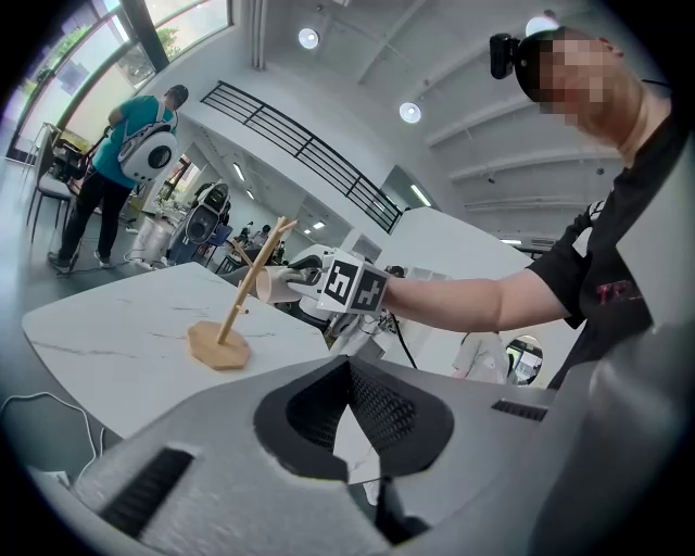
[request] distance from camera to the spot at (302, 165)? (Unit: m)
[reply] 3.154 m.
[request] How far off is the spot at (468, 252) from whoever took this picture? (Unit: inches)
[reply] 84.4 in.
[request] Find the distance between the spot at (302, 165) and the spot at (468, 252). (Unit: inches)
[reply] 144.0 in.
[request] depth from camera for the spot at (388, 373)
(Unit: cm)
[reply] 8.2 cm.
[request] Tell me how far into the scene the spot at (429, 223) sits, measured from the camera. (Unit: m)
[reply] 3.147 m.
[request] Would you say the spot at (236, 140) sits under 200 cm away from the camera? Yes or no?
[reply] No.
